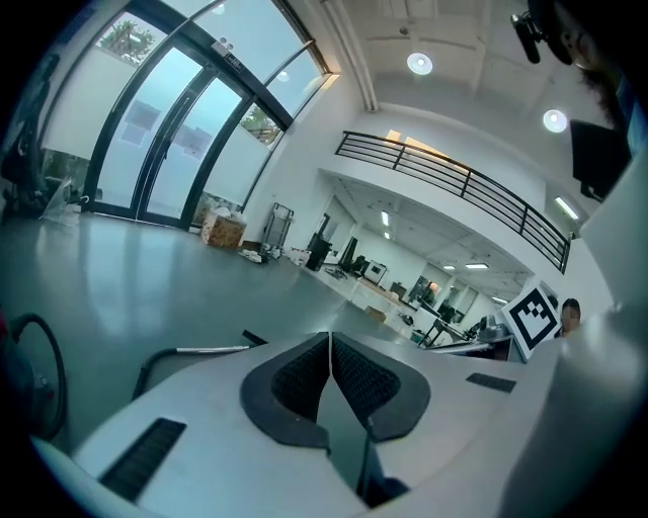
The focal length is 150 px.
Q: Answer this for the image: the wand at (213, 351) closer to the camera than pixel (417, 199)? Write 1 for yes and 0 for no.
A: 1
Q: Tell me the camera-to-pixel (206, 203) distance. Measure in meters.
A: 2.11 m
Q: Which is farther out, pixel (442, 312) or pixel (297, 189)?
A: Pixel (442, 312)
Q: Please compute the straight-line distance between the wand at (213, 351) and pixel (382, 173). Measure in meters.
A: 3.64 m
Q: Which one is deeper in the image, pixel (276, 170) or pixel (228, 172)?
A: Pixel (276, 170)
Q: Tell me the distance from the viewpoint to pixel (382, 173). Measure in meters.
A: 2.80 m
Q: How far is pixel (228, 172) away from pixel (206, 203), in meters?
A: 0.66 m
